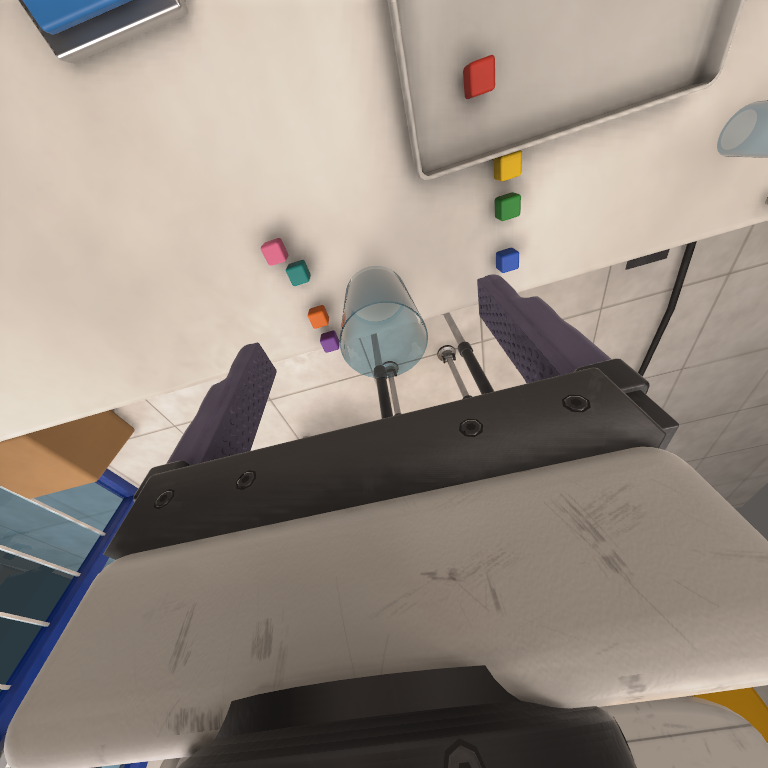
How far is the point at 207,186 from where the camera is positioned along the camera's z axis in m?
0.30

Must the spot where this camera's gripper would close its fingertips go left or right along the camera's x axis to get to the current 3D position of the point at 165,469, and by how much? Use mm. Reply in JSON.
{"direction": "left", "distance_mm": 59}

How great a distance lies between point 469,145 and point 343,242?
0.16m

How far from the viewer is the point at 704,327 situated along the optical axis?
161.1 cm

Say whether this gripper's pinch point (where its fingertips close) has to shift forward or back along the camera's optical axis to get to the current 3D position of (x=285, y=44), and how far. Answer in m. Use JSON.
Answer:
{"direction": "forward", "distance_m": 0.096}

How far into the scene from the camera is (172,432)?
1740 millimetres

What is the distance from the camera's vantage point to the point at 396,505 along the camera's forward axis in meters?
0.05

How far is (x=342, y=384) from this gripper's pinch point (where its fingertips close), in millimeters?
1497

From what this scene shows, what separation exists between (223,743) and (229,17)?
0.40m

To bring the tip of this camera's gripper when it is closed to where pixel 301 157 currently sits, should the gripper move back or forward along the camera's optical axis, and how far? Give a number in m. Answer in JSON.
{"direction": "forward", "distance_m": 0.144}

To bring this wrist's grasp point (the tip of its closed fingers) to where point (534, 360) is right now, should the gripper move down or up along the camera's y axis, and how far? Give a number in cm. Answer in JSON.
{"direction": "down", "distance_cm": 2.1}

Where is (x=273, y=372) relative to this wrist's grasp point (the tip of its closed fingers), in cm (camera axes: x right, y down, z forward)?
(-5.1, 2.2, 0.7)

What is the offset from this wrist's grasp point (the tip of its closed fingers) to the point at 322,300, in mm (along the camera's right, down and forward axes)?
(-73, -82, 238)

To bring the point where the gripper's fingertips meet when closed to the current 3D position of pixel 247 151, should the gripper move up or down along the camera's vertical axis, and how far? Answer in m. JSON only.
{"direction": "up", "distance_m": 0.199}

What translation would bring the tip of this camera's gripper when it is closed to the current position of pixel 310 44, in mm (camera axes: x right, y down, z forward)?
(-54, -257, 98)

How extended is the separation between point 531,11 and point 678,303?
1.87 m

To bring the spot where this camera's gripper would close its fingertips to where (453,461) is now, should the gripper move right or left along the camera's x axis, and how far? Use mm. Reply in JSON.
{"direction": "right", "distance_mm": 21}

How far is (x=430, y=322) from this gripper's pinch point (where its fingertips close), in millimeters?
1336

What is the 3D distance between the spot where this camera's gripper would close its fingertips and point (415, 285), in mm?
263

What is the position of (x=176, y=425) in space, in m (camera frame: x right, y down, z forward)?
(-1.205, 0.241, 1.708)
